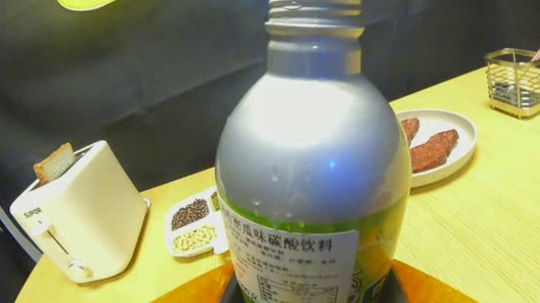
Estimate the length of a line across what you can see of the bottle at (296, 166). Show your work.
Real size ≈ 5.5 cm
Opposite edges: (218, 148), (407, 193)
Size in pixels = √((407 - 218)² + (193 - 148)²) = 194 px
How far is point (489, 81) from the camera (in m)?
0.532
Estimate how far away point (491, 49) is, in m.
0.772
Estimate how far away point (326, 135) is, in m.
0.078
